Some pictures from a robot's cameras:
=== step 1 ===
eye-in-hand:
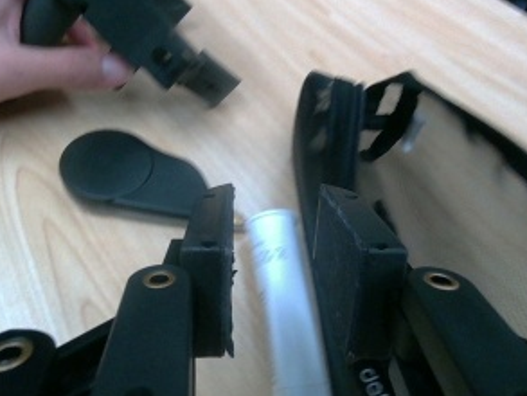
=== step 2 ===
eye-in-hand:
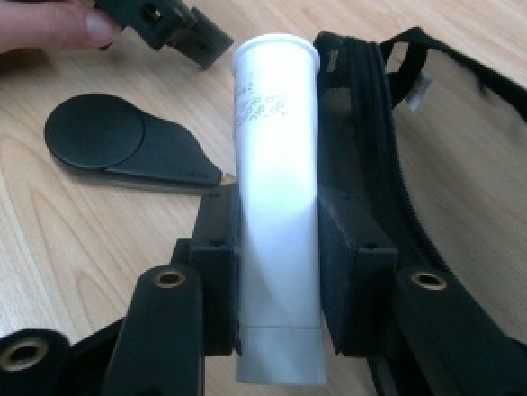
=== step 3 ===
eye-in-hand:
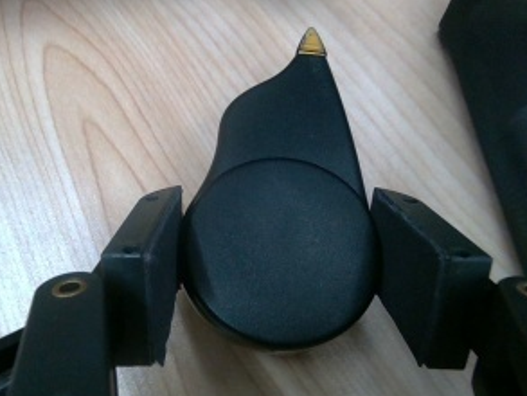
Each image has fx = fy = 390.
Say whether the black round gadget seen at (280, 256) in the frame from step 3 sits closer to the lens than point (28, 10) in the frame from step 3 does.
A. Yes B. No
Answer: A.
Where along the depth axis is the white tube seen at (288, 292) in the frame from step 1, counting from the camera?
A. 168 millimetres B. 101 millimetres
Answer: A.
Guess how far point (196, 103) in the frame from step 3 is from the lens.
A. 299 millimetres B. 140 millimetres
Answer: B.
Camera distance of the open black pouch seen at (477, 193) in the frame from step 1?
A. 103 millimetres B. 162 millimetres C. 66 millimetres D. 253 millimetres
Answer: D.
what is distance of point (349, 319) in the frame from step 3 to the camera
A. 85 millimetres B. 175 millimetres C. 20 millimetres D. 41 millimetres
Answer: A.
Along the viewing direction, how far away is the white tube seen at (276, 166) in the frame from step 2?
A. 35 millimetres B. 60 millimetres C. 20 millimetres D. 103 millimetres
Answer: D.
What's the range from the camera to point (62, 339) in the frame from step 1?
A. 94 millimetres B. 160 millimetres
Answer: B.
